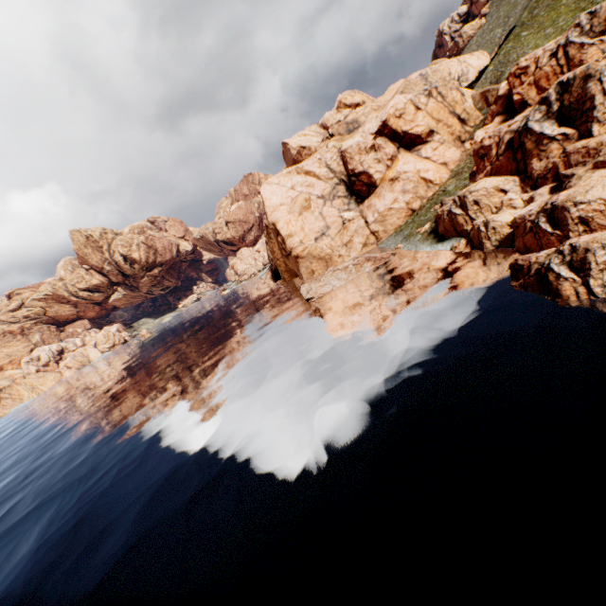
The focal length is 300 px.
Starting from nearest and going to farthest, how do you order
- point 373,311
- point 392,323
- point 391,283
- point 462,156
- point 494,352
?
point 494,352 → point 392,323 → point 373,311 → point 391,283 → point 462,156

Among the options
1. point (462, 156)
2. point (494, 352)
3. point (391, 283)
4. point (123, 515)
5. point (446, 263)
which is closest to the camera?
point (494, 352)

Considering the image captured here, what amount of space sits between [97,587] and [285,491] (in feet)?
29.0

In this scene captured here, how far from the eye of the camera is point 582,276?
14133mm

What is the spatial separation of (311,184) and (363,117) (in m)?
19.0

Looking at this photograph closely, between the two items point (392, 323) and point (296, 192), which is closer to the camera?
point (392, 323)

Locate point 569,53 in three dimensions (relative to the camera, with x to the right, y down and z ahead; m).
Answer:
(33.76, -31.60, 38.38)

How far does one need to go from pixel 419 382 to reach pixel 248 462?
9314 millimetres

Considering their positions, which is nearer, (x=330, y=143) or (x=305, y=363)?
(x=305, y=363)

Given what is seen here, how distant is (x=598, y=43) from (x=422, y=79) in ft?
85.9

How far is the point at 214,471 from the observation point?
15859 mm

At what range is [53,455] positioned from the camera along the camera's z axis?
31.8 m

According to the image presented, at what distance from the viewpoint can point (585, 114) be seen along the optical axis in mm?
21172

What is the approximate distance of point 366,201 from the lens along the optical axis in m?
58.4

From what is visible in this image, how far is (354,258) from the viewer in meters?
39.0

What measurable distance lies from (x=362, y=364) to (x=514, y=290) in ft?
32.3

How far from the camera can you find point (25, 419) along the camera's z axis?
213 ft

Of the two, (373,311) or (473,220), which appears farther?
(473,220)

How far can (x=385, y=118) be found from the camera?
53.4 metres

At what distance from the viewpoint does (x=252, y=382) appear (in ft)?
79.1

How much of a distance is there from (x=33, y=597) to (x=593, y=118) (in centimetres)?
4201

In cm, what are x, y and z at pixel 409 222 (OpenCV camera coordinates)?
(1605, -1220, 4566)

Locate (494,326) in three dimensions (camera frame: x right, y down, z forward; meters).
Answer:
(9.80, 1.19, 15.48)
